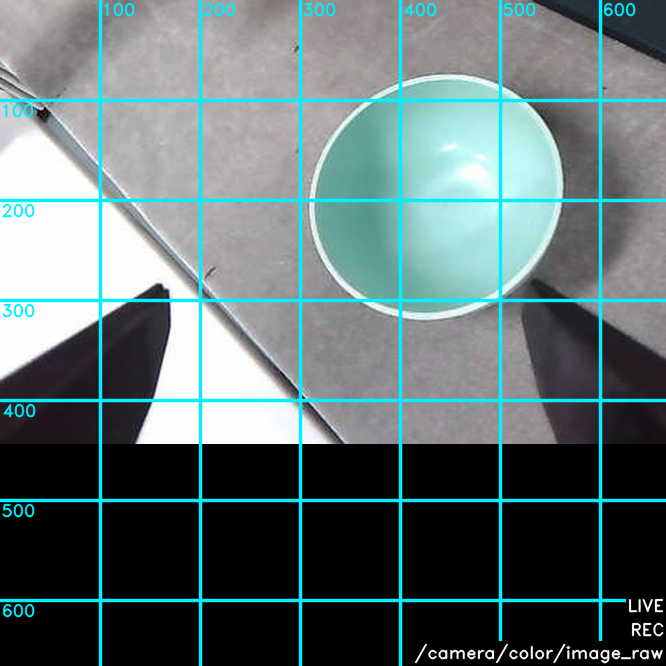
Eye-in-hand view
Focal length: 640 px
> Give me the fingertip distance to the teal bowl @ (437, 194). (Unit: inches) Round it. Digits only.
9
